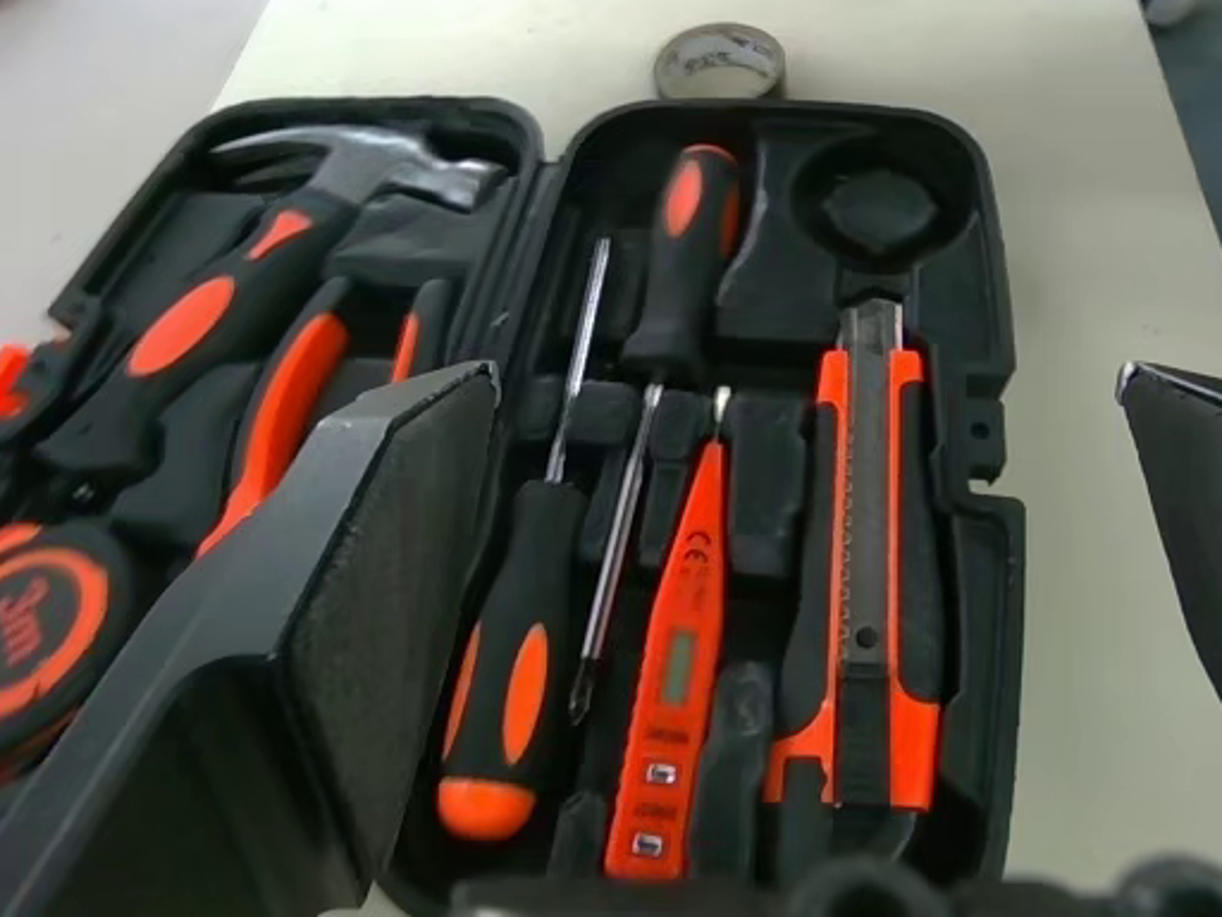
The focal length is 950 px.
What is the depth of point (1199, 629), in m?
0.088
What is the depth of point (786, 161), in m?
0.311
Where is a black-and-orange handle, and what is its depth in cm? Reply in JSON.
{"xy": [507, 724], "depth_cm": 21.2}
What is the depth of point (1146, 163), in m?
0.329
